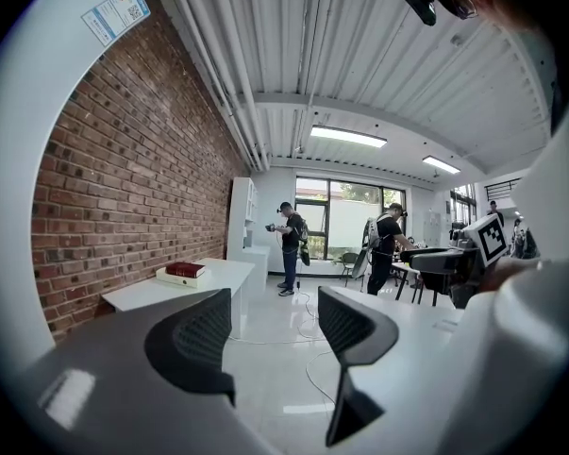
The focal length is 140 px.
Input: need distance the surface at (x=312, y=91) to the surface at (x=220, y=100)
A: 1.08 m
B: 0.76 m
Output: A
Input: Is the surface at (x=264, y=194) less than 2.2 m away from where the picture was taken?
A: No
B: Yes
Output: A
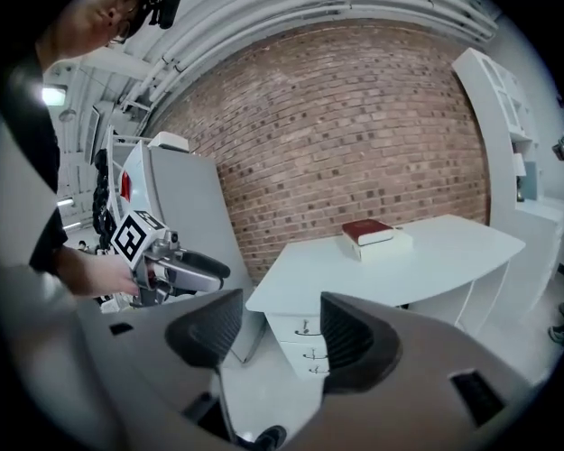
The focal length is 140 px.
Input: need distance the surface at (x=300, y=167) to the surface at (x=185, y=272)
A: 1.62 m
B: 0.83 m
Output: B
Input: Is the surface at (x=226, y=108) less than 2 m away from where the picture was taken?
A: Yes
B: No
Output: A
